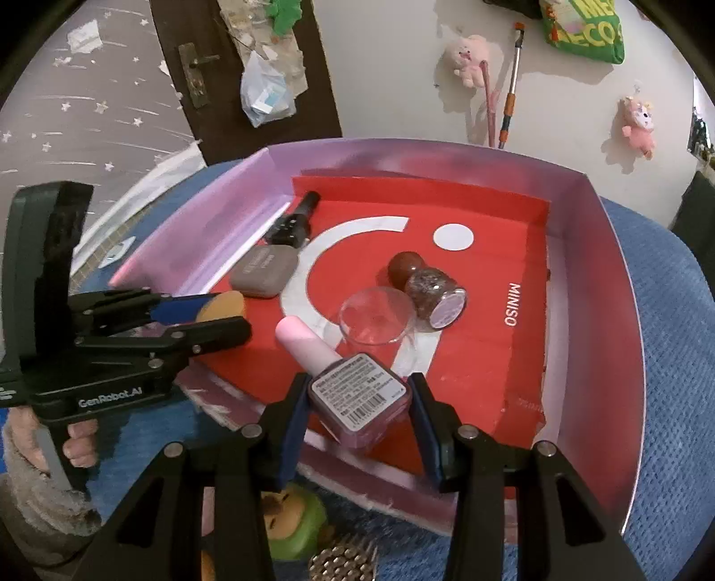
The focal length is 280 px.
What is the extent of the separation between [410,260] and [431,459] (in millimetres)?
122

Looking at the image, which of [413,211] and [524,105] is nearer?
[413,211]

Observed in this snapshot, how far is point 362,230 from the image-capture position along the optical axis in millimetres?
232

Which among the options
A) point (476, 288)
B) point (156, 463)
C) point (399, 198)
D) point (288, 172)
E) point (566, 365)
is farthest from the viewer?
point (288, 172)

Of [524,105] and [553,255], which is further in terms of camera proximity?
[524,105]

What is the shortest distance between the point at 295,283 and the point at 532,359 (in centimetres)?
17.2

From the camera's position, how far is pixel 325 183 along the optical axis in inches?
10.14

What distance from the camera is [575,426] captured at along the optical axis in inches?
3.53

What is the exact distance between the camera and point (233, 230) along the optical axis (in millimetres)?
267

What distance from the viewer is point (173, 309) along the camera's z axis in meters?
0.160

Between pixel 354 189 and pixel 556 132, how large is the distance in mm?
1120

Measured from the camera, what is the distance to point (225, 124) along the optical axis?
2.263ft

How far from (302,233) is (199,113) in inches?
31.64

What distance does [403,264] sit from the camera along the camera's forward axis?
6.63 inches

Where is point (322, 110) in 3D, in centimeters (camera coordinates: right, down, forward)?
(-17.2, -96.5, 105.9)

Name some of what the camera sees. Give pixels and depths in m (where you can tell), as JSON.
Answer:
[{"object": "studded disc", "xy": [342, 563]}, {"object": "blue cloth", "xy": [670, 358]}, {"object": "green toy", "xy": [291, 528], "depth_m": 0.081}, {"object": "brown-capped glitter bottle", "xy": [425, 286], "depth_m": 0.148}, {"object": "clear round lid", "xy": [376, 315]}, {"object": "pink nail polish bottle", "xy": [353, 389], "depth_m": 0.107}]

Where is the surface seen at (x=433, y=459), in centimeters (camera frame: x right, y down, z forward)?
(2.2, 4.4, 7.1)

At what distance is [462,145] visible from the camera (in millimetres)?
175
